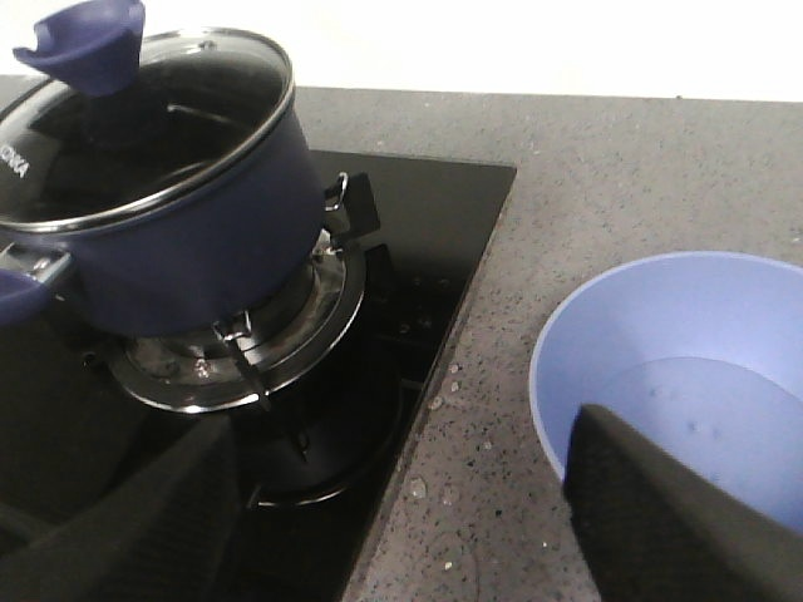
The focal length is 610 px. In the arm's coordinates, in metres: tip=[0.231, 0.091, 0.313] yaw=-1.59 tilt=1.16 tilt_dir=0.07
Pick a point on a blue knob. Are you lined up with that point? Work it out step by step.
Blue knob: pixel (88, 43)
Spot straight below the gripper: below the picture
Error right in the picture ≈ -0.138 m
Error up in the picture ≈ 0.218 m
Picture right, in the arm's axes = (cos(yaw), sin(yaw)) = (cos(-1.59), sin(-1.59)) = (-0.019, -1.000)
Picture up, in the arm's axes = (-sin(yaw), cos(yaw)) = (1.000, -0.019)
Move = error right * picture right + error up * picture up = -0.138 * (-0.019, -1.000) + 0.218 * (1.000, -0.019) = (0.221, 0.134) m
Target = tip + move = (0.231, 0.091) + (0.221, 0.134) = (0.452, 0.225) m
Distance to move = sqrt(0.221^2 + 0.134^2) = 0.258 m
Lined up (within 0.02 m)? 0.258 >= 0.02, so no
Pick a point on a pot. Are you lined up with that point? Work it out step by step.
Pot: pixel (163, 191)
Spot straight below the gripper: below the picture
Error right in the picture ≈ -0.106 m
Error up in the picture ≈ 0.152 m
Picture right, in the arm's axes = (cos(yaw), sin(yaw)) = (cos(-1.59), sin(-1.59)) = (-0.019, -1.000)
Picture up, in the arm's axes = (-sin(yaw), cos(yaw)) = (1.000, -0.019)
Move = error right * picture right + error up * picture up = -0.106 * (-0.019, -1.000) + 0.152 * (1.000, -0.019) = (0.154, 0.103) m
Target = tip + move = (0.231, 0.091) + (0.154, 0.103) = (0.385, 0.194) m
Distance to move = sqrt(0.154^2 + 0.103^2) = 0.185 m
Lined up (within 0.02 m)? 0.185 >= 0.02, so no
